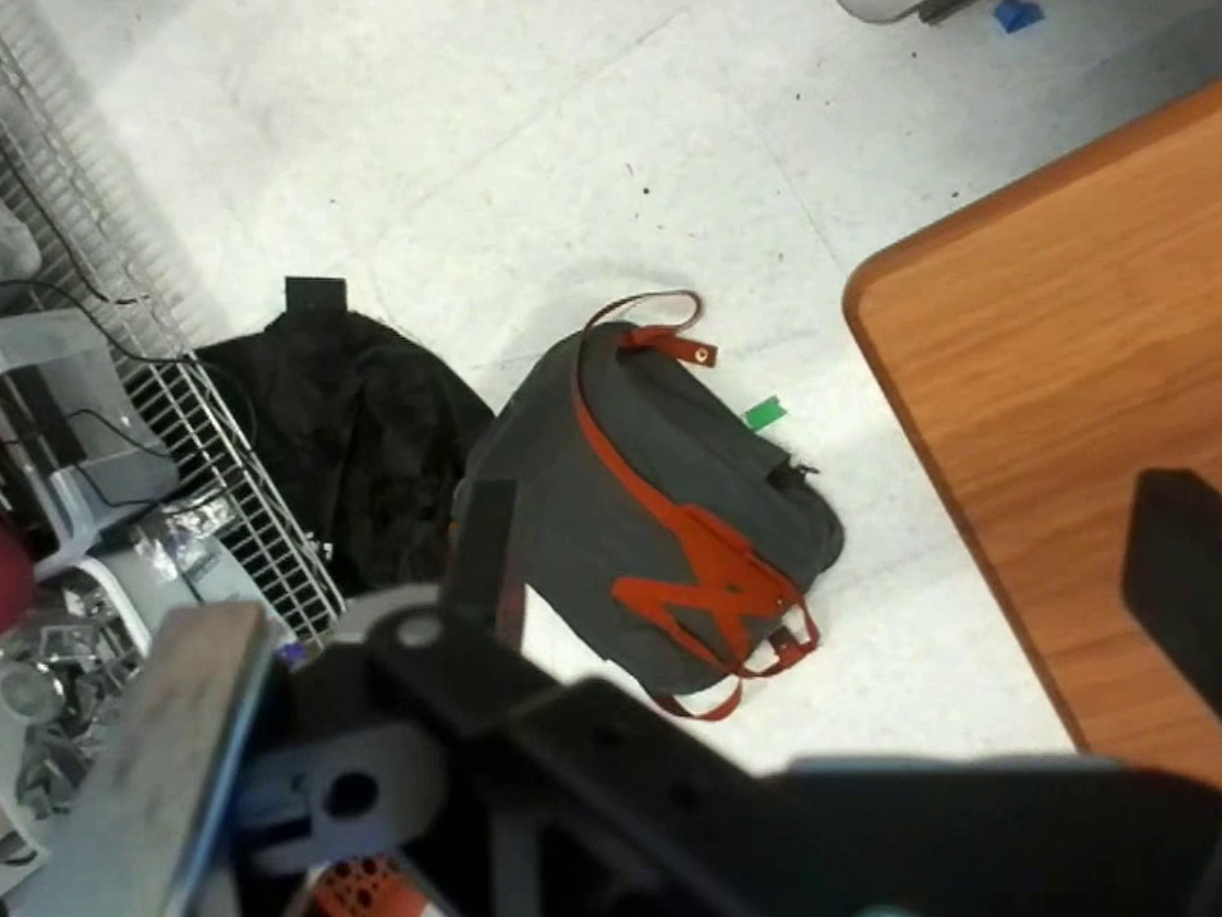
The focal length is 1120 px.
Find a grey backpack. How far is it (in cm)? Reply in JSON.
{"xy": [631, 502], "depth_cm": 114.8}
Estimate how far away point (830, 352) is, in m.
1.143
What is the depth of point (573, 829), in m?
0.087
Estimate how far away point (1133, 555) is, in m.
0.162
